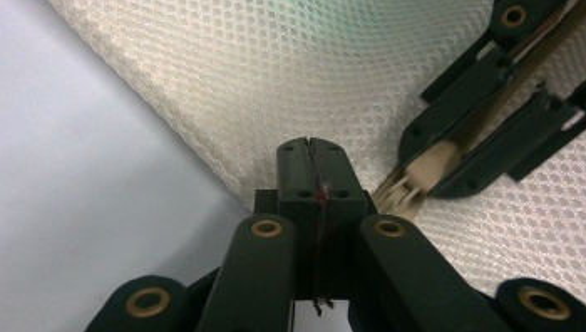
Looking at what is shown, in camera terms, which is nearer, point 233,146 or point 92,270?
point 92,270

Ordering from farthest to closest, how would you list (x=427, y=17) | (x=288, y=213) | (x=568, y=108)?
(x=427, y=17) > (x=568, y=108) > (x=288, y=213)

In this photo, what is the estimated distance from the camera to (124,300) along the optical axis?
0.179 ft

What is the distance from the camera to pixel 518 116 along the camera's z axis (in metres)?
0.098

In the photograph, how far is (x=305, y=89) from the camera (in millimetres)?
133

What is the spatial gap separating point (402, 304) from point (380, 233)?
0.67 inches

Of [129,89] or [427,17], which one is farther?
[427,17]

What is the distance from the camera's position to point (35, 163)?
3.93 inches

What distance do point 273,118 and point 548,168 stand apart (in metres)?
0.101

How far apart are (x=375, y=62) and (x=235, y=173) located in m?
0.074

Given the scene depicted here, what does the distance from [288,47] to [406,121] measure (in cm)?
5.1

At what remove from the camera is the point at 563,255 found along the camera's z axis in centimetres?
12.5

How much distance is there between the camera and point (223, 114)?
0.392 ft

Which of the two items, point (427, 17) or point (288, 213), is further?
point (427, 17)

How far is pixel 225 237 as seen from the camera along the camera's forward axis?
0.341ft

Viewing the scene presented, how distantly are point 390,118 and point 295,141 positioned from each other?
4.6cm

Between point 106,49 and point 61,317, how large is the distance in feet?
0.272

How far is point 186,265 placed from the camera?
9.8 centimetres

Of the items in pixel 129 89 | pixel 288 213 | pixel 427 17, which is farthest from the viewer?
pixel 427 17

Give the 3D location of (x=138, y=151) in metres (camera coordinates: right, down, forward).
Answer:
(-0.048, -0.004, 0.109)

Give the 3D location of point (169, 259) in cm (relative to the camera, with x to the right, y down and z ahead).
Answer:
(-3.4, 2.5, 9.7)

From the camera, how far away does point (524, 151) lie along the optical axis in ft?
0.327

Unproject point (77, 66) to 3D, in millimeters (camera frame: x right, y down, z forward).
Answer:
(-72, -34, 117)
